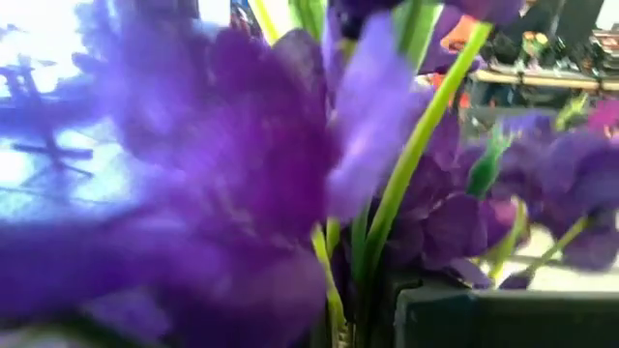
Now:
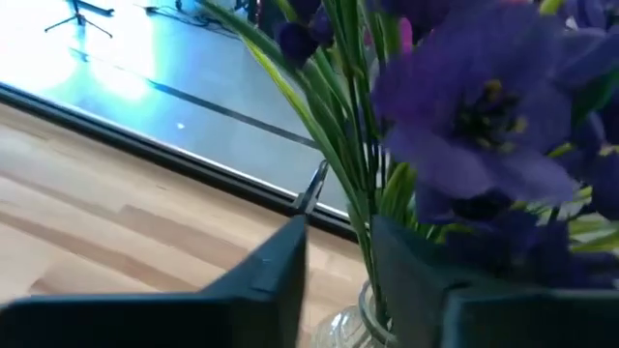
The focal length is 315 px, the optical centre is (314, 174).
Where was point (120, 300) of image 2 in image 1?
on the gripper
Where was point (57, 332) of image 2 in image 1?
on the gripper
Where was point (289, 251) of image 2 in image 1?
on the gripper
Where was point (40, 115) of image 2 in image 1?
out of view
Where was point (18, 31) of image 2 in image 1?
out of view
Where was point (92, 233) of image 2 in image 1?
out of view
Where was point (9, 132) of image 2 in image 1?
out of view
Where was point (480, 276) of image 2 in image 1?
on the gripper
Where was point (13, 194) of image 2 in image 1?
out of view
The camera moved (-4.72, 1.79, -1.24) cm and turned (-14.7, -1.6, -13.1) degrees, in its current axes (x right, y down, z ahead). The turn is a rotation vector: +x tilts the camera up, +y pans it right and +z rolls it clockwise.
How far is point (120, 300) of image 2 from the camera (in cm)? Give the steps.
In image 1: it moves with the camera, so can't triangulate
Estimated depth ≈ 3.5 cm
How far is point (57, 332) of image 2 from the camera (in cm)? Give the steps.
In image 1: it moves with the camera, so can't triangulate
Estimated depth ≈ 3.6 cm
